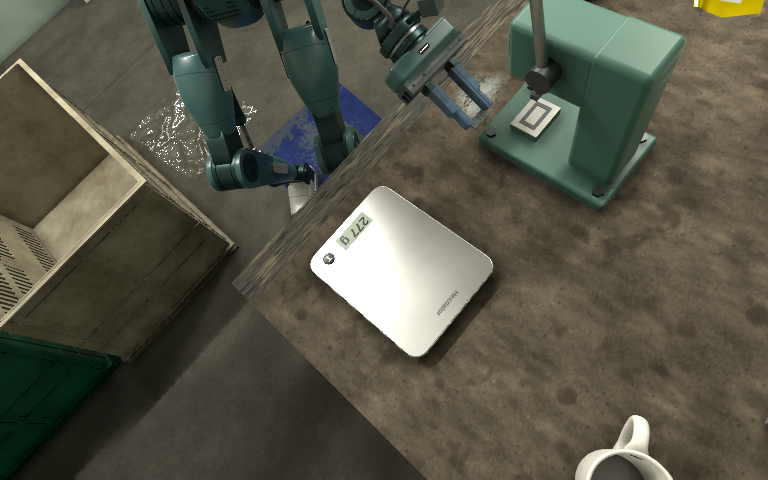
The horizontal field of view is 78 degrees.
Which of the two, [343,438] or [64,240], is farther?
[64,240]

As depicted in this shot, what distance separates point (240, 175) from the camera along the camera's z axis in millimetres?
1150

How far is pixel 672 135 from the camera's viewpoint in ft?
2.144

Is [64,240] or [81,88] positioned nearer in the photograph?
[64,240]

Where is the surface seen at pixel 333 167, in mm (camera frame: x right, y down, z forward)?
(-121, -173, 1126)

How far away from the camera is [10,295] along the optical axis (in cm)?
133.6

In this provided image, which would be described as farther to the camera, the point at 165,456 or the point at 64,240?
the point at 64,240

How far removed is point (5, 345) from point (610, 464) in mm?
1434

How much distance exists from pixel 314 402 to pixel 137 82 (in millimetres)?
1660

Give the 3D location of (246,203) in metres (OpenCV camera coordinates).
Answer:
(-0.502, -0.133, 1.717)

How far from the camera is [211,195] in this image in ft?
5.805

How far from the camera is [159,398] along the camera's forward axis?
4.933ft

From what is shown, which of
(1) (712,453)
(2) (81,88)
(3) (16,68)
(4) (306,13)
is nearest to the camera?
(1) (712,453)

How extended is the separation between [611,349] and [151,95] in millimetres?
2116

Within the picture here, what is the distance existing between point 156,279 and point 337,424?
711 mm

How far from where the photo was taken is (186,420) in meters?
1.454

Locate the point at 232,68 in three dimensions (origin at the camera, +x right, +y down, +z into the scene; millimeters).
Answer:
(-646, -731, 2006)

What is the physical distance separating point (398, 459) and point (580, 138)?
3.342ft

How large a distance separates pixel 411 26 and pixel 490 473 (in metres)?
0.565

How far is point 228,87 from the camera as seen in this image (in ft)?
3.604

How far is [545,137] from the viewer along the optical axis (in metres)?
0.673

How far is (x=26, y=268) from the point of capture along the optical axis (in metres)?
1.557

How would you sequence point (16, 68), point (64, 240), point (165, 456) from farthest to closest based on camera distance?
1. point (64, 240)
2. point (16, 68)
3. point (165, 456)
